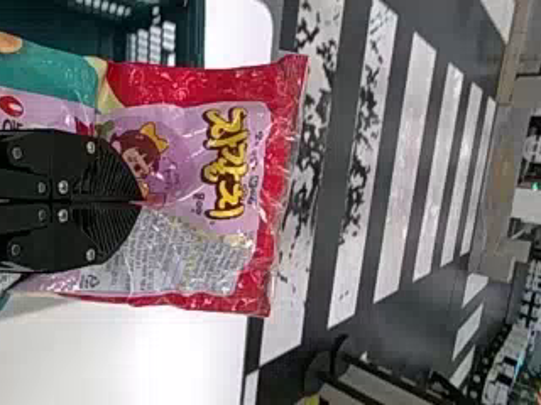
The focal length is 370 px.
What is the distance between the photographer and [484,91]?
15.859 ft

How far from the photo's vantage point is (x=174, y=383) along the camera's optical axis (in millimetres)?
614

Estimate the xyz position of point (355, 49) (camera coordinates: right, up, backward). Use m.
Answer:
(0.528, 0.956, -2.305)

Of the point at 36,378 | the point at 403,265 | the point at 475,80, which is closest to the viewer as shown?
the point at 36,378

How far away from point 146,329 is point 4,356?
0.613ft

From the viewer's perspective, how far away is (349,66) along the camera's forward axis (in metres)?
2.27

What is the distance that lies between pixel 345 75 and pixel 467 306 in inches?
222.18

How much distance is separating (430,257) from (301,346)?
246.3 centimetres

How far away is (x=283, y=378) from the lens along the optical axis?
231.6 cm

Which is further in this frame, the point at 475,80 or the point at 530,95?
the point at 530,95

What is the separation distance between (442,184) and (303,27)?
2.89m

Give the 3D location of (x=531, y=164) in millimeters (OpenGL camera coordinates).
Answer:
(5655, 828, -8217)

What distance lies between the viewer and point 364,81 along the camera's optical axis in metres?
2.44

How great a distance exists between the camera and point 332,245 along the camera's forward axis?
2.49 metres

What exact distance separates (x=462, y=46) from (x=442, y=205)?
1693 millimetres

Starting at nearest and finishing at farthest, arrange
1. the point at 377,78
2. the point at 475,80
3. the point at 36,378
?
the point at 36,378 → the point at 377,78 → the point at 475,80

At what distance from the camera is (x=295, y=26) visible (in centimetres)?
183.0

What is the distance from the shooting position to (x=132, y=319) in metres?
0.53

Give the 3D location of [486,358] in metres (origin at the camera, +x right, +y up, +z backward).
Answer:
(4.844, -3.536, -8.495)

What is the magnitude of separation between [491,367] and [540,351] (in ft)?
16.79

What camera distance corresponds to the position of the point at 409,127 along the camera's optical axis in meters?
3.17

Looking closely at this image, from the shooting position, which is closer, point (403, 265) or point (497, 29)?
point (403, 265)

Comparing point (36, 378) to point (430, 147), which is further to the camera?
point (430, 147)
